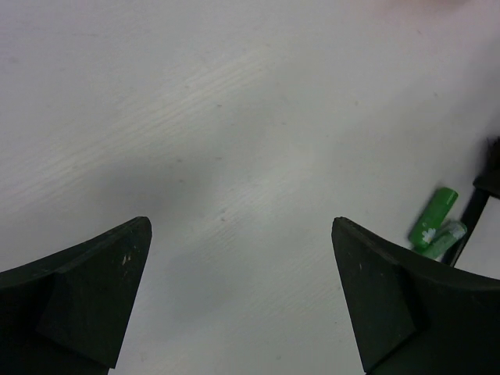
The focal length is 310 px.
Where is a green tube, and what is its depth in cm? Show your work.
Position in the image: (423, 233)
Edge pixels: (415, 245), (450, 189)
Size in pixels = √((450 − 415)² + (245 − 189)²) = 66 px
Physical size ≈ 7.0 cm
Depth = focal length × physical size ÷ size in pixels = 310 × 7.0 ÷ 66 = 32.9 cm
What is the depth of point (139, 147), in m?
0.217
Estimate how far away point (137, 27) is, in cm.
20.8
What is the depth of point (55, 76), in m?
0.194
